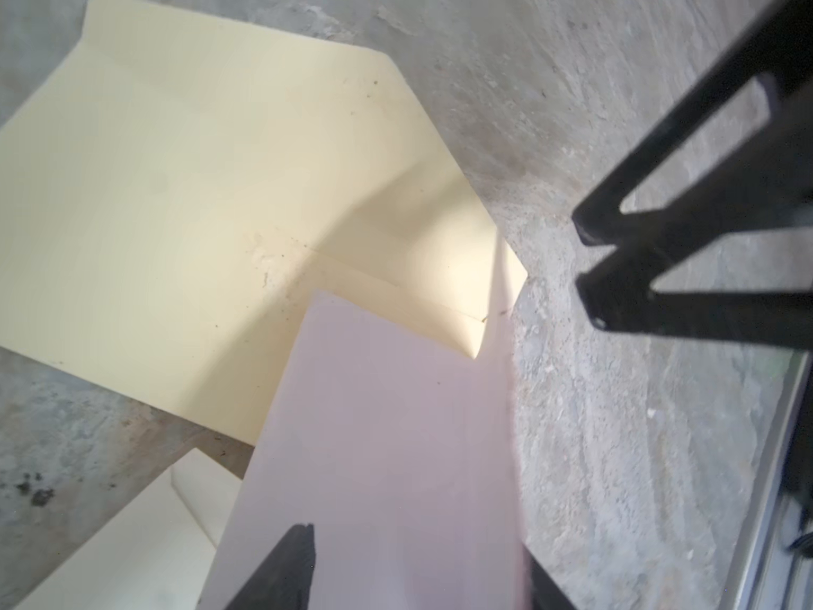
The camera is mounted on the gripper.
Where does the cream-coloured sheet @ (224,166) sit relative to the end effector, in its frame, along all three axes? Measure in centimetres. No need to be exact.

8 cm left, then 8 cm up, then 11 cm forward

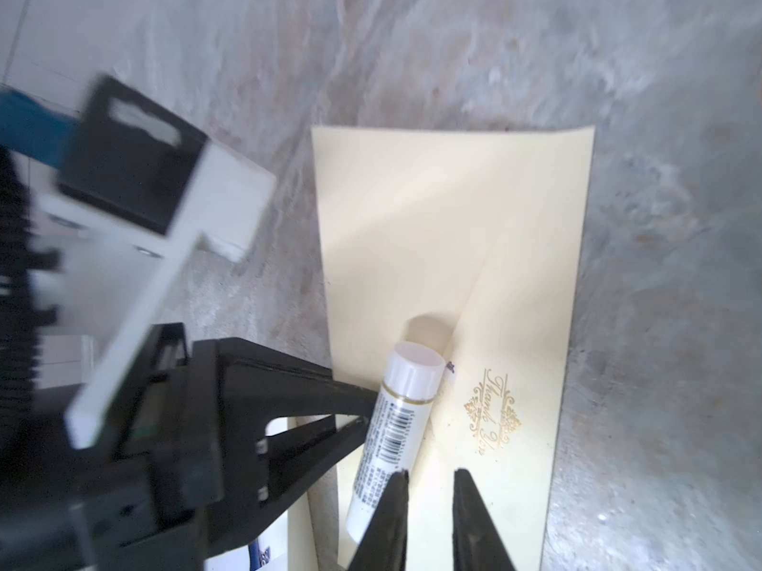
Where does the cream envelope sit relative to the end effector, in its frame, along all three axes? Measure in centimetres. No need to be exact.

1 cm right, then 6 cm up, then 9 cm forward

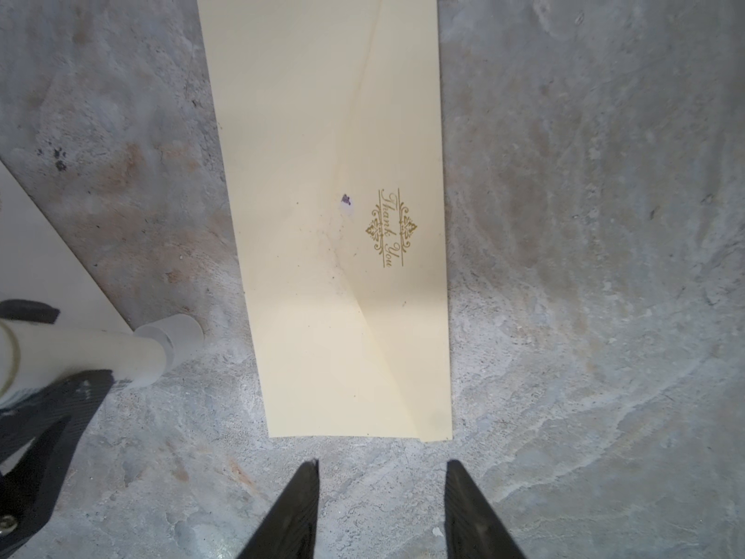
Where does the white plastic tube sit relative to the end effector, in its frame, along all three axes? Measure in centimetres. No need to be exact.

10 cm left, then 4 cm up, then 1 cm forward

